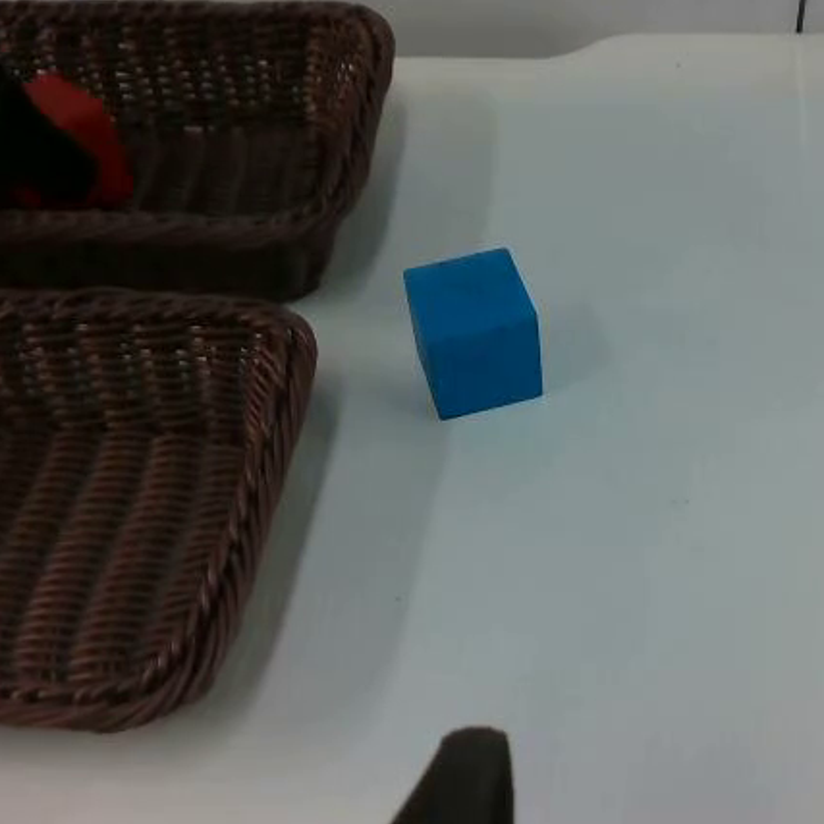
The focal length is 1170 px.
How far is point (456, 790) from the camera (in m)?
0.101
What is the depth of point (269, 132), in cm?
64.2
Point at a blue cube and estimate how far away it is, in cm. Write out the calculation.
Location: (473, 332)
Endpoints: (459, 256), (495, 408)
Size in the image = √((495 - 459)² + (408 - 256)²) = 156 px
Actual size ≈ 6.9 cm
Depth = focal length · actual size / size in the image = 1170 · 6.9 / 156 = 51.8 cm
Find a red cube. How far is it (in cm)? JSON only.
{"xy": [82, 120], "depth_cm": 56.4}
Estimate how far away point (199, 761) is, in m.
0.422
